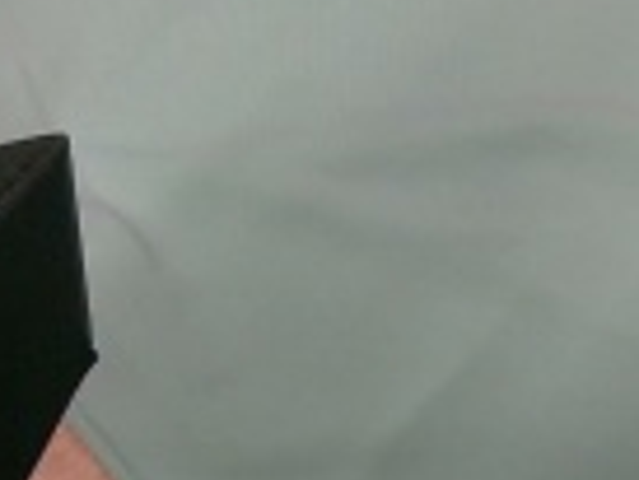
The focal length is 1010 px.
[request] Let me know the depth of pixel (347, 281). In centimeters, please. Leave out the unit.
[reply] 15.5
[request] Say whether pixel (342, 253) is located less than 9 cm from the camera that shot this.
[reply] no
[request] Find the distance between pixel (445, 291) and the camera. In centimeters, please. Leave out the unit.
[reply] 15.2
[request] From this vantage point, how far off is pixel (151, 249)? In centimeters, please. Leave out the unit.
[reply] 16.1
